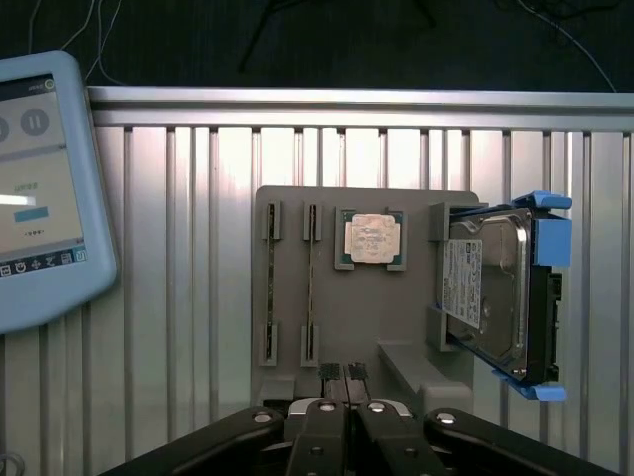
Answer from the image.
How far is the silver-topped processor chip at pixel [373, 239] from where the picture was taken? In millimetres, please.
Maybe 351mm.
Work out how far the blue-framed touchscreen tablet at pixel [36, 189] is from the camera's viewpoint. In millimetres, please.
Depth: 332mm.
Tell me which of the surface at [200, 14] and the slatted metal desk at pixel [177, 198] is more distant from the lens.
Farther: the surface at [200, 14]
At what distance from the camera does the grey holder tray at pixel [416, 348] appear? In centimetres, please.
Close to 36.1cm.
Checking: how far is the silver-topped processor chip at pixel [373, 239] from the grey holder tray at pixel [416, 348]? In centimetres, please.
They're about 10.9cm apart.
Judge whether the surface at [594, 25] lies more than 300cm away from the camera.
No
